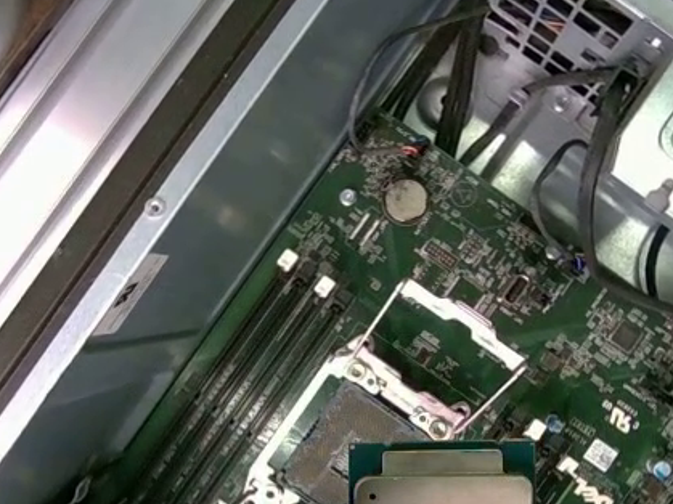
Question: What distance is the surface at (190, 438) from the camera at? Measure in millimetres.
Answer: About 303 millimetres.

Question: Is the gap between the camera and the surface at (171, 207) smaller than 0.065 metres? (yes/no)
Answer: No.

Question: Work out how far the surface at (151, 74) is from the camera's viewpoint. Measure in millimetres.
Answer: About 339 millimetres.

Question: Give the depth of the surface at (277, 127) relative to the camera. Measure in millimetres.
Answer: About 199 millimetres.

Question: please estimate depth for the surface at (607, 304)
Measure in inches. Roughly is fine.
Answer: About 11 inches.

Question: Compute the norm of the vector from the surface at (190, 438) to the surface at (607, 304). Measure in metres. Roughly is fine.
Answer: About 0.21 metres.

